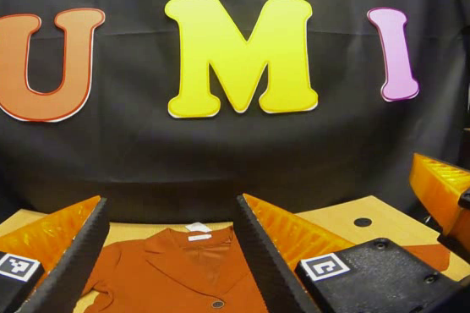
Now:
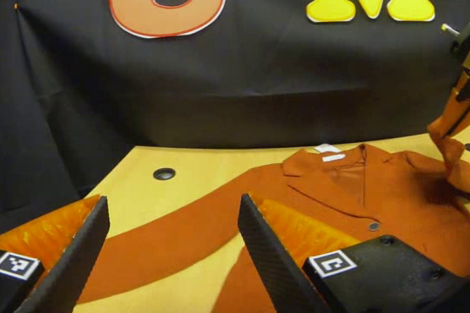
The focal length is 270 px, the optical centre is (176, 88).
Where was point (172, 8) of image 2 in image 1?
[42, 95]
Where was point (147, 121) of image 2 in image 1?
[27, 189]
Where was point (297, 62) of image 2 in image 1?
[155, 153]
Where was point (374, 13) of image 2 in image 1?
[242, 108]
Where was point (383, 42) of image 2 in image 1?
[250, 136]
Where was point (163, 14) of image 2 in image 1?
[34, 100]
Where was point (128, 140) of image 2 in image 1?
[13, 202]
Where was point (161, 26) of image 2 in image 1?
[31, 111]
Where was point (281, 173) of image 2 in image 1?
[141, 249]
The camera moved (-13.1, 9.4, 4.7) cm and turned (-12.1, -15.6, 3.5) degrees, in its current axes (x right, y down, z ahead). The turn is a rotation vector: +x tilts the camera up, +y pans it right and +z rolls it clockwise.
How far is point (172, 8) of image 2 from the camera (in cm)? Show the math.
Same point in image 1: (42, 95)
Lens distortion: too large to triangulate
Depth ≈ 54.1 cm
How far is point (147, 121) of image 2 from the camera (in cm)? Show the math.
Same point in image 1: (27, 189)
Lens distortion: too large to triangulate
Depth ≈ 67.5 cm
